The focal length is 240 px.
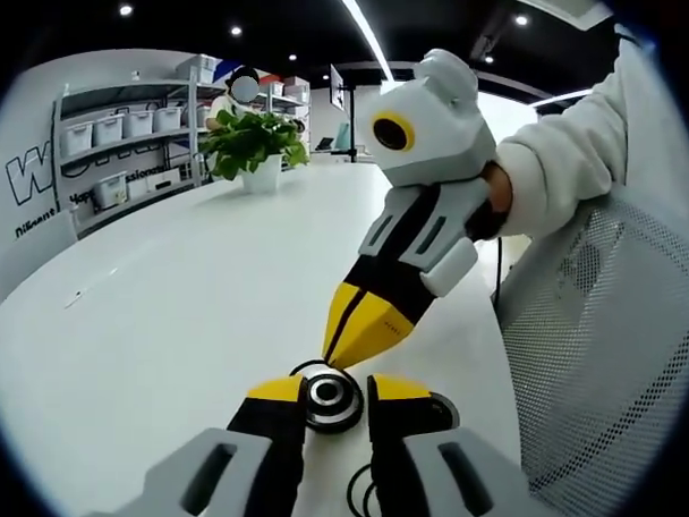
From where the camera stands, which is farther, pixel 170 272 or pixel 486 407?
pixel 170 272

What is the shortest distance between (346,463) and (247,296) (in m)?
0.196

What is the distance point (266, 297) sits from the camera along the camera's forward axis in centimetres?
24.6

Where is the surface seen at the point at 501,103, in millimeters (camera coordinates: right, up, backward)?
(3556, 3586, -3749)

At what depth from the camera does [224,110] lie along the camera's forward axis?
604 millimetres

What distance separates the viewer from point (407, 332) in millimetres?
117

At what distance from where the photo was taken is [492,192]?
0.126 meters

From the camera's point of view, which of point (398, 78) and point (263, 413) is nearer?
point (263, 413)

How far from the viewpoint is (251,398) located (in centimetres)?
7.7

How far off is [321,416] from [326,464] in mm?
31

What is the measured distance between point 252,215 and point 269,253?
0.224 metres

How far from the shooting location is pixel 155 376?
13.6cm

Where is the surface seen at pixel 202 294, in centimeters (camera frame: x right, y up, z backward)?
(-16.8, -4.1, -24.6)

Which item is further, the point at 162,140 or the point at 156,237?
the point at 162,140

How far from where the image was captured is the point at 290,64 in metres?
3.713

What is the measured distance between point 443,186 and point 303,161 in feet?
2.279

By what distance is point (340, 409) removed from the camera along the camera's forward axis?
0.119m

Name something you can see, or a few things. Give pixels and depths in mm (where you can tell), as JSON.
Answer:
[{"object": "metal wheel", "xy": [330, 403], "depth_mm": 121}, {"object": "thin black rubber ring", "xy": [296, 371]}]
